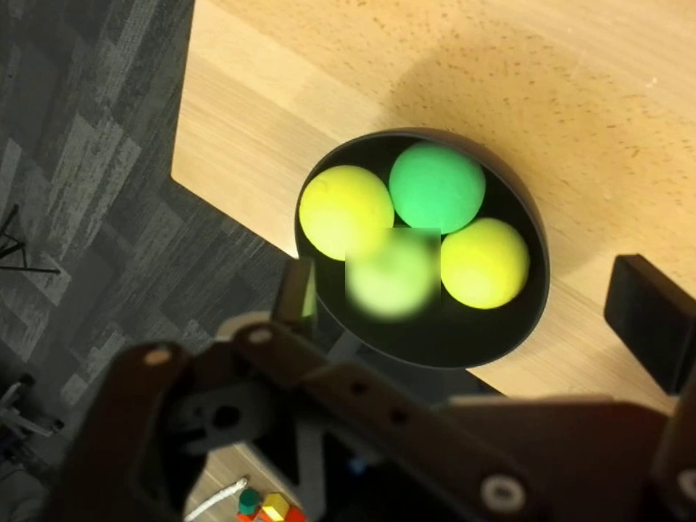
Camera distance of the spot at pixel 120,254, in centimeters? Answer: 209.8 centimeters
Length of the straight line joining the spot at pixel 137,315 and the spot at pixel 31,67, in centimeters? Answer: 99.5 centimeters
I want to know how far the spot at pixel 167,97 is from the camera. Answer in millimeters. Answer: 1594 millimeters
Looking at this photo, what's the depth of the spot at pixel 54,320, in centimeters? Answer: 261.2 centimeters
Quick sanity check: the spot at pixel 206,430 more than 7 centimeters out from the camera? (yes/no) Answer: yes
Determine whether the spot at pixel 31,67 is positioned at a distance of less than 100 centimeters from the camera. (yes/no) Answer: no
